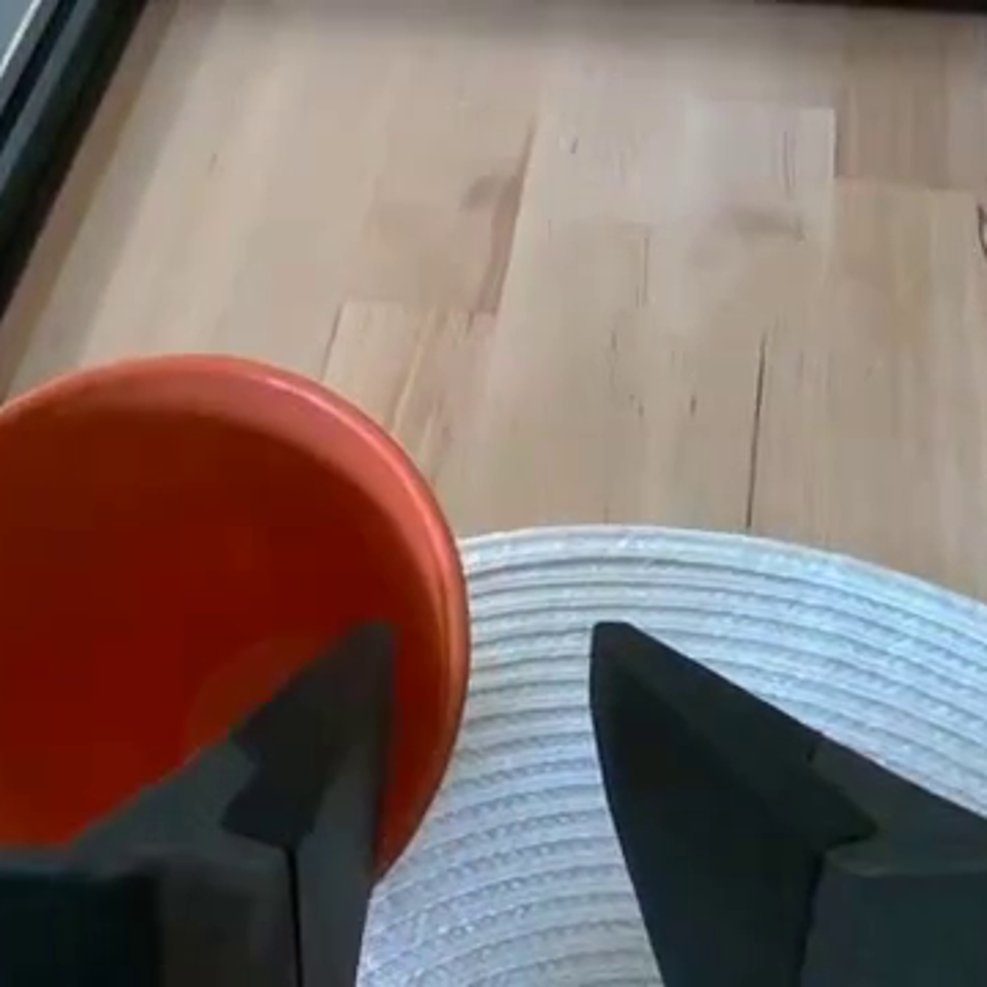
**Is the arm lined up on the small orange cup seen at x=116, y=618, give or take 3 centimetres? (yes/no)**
No.

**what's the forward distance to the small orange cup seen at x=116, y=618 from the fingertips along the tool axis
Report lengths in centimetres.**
Approx. 3.1 centimetres.

